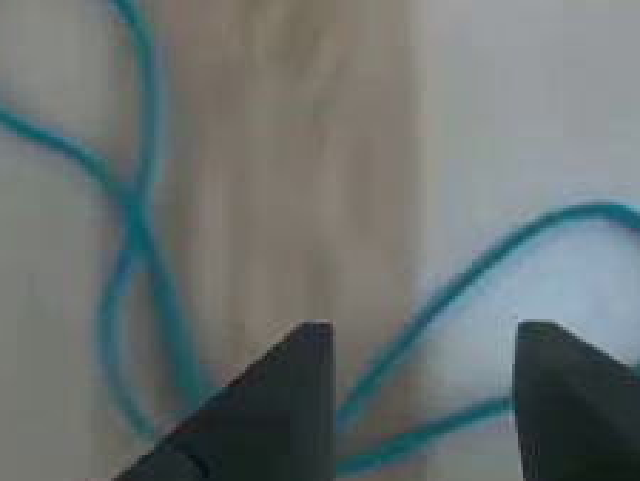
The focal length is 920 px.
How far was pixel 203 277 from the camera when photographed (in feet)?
0.434

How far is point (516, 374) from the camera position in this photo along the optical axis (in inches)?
4.18

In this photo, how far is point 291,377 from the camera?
3.50 inches

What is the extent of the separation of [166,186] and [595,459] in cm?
7.4

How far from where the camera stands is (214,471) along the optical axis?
0.070 m

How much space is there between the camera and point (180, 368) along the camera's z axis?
0.429 ft

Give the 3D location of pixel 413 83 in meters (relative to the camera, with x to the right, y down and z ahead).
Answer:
(0.014, -0.023, 0.138)

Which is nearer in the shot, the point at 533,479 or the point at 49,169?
the point at 533,479

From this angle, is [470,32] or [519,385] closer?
[519,385]

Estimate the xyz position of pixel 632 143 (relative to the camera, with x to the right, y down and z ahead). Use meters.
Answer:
(0.048, -0.015, 0.139)

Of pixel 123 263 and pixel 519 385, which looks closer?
pixel 519 385

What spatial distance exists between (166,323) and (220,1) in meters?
0.048

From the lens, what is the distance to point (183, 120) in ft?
0.441

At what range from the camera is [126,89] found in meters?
0.134

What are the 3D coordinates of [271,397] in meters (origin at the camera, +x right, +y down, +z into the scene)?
(-0.004, 0.014, 0.084)

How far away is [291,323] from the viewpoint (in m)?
0.133

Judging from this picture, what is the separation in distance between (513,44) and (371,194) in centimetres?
3.2

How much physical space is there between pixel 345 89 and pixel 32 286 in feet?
0.173

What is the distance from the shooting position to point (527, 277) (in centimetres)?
13.6

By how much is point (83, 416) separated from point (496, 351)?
0.193 feet

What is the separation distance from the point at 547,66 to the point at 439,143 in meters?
0.021
